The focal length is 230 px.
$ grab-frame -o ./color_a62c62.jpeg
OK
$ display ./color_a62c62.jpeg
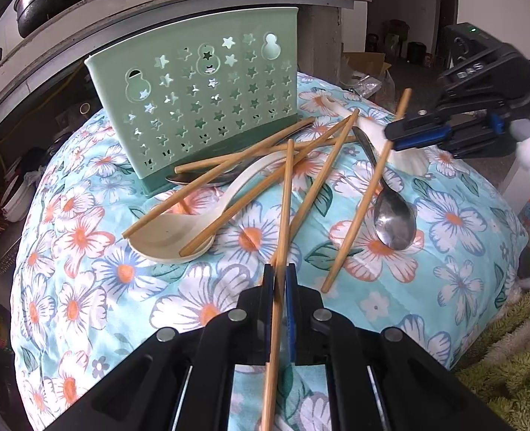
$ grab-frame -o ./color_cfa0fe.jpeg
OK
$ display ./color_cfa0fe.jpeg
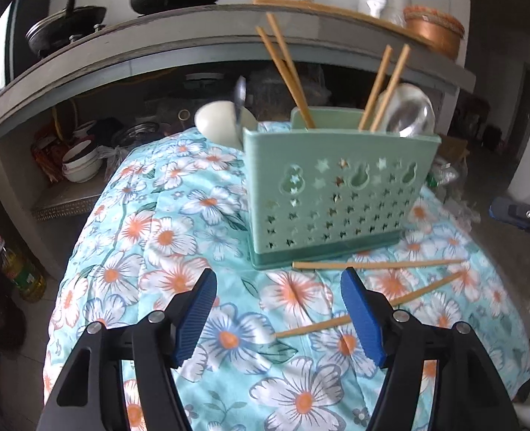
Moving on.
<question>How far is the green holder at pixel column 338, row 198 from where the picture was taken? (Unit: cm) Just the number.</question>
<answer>19.0</answer>
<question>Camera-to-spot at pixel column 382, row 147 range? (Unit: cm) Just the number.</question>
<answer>15.8</answer>
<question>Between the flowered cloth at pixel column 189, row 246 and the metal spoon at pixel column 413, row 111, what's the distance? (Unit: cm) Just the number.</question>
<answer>26.1</answer>
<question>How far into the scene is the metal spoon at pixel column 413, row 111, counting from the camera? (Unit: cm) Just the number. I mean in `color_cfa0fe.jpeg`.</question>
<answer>16.8</answer>
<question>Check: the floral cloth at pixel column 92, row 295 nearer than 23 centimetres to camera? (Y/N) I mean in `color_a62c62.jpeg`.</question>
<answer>Y</answer>
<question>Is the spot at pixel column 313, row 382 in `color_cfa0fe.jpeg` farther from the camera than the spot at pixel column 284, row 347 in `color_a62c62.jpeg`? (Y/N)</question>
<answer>Y</answer>
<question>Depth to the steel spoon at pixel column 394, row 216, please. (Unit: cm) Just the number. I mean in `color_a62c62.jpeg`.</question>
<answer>15.4</answer>
